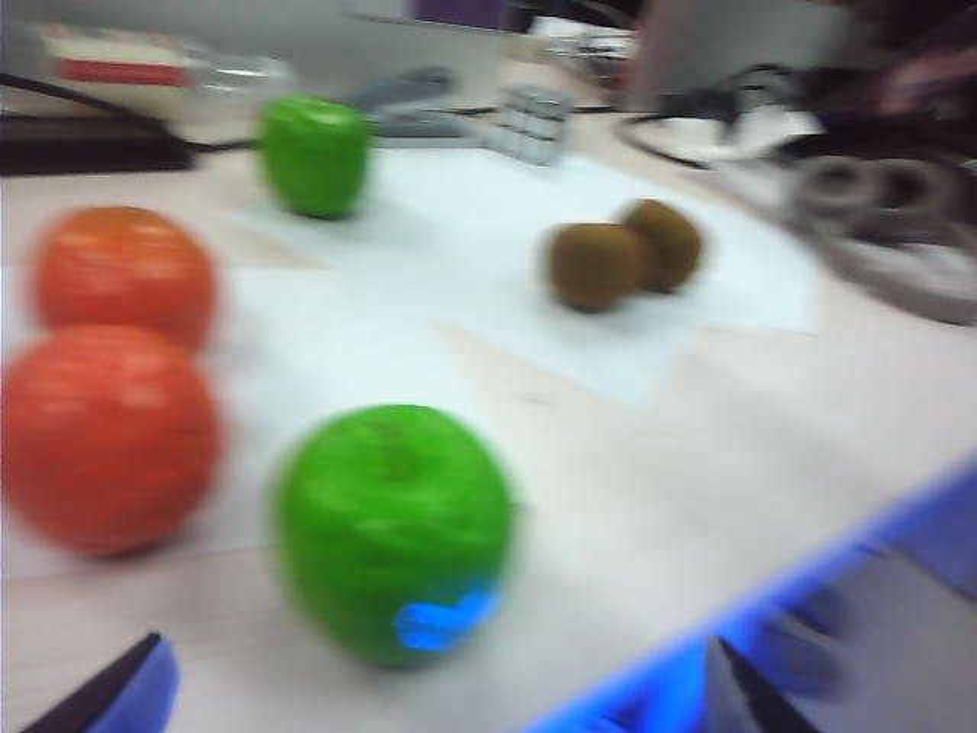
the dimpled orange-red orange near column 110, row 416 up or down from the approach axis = down
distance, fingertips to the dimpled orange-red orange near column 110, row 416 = 16.0 centimetres
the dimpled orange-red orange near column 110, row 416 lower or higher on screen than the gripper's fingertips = higher
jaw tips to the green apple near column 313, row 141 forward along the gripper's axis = 39.5 centimetres
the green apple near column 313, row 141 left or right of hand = left
